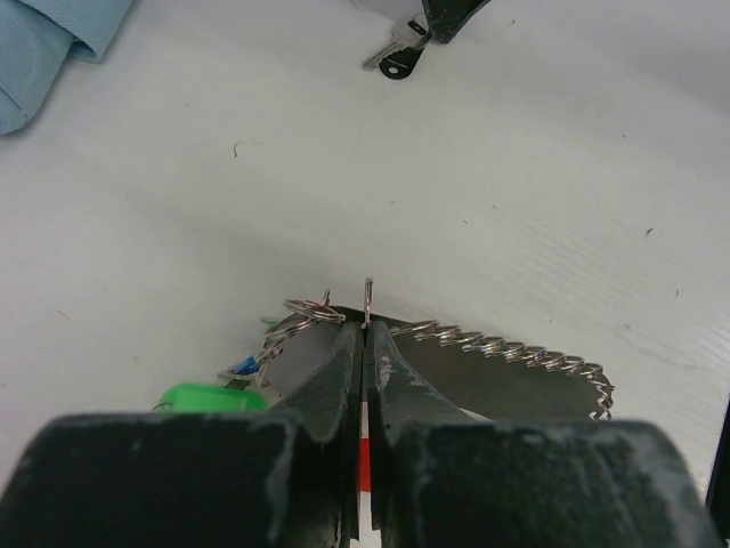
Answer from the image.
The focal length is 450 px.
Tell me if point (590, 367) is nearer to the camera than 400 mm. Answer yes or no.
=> Yes
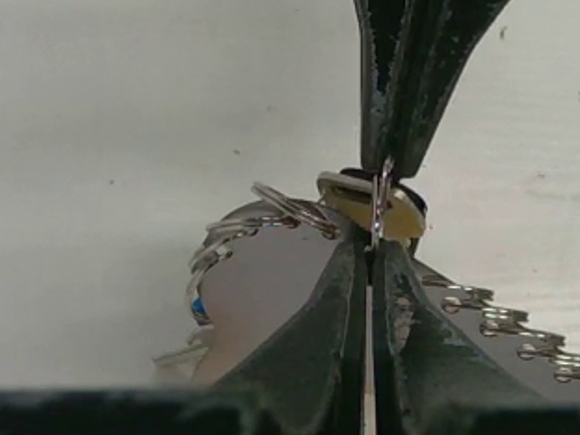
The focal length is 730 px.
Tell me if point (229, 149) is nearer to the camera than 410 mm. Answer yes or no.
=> Yes
